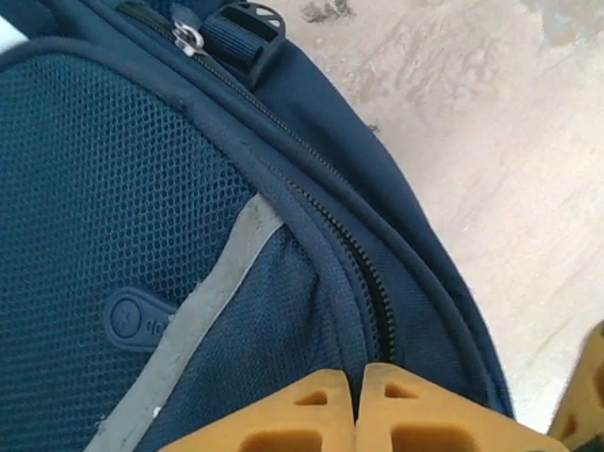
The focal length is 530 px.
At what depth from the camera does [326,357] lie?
112 millimetres

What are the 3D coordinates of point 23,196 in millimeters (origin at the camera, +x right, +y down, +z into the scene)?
(-69, -8, 138)

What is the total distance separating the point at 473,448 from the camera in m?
0.068

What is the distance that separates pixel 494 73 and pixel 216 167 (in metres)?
0.223

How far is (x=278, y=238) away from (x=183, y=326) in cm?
3.0

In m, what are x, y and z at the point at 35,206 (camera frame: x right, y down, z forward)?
(-0.066, -0.005, 0.137)

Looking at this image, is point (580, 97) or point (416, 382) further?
point (580, 97)

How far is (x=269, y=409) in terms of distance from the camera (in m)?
0.078

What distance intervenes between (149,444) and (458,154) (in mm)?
211

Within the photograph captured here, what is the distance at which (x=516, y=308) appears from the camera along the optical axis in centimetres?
25.8

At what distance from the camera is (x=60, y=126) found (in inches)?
5.44

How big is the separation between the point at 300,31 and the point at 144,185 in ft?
0.607

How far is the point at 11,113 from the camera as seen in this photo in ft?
0.467

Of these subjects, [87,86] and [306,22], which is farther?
[306,22]

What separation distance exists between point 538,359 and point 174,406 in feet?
0.643

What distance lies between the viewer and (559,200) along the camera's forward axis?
276 millimetres

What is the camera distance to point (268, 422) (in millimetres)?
75

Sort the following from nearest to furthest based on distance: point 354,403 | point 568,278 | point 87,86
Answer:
point 354,403 < point 87,86 < point 568,278

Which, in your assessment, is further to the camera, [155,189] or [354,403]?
[155,189]

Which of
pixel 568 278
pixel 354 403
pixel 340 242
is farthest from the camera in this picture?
pixel 568 278

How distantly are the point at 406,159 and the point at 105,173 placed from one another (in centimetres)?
17.4

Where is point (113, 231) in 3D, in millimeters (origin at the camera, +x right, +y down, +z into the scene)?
(-45, 1, 130)

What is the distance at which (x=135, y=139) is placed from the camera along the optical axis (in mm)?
132
